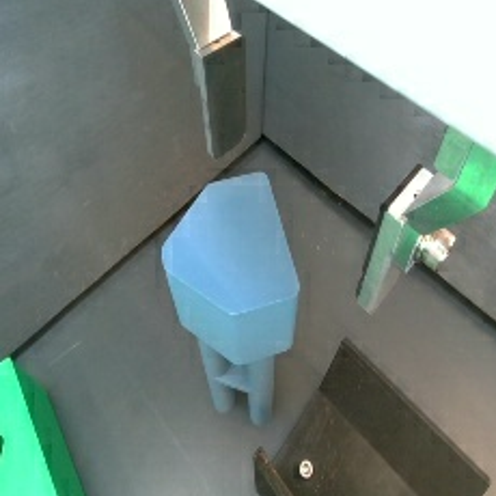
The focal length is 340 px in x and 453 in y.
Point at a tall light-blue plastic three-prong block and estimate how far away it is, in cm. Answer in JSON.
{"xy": [229, 264], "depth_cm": 15.8}
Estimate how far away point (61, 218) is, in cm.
30.4
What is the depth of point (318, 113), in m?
0.385
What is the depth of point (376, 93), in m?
0.347
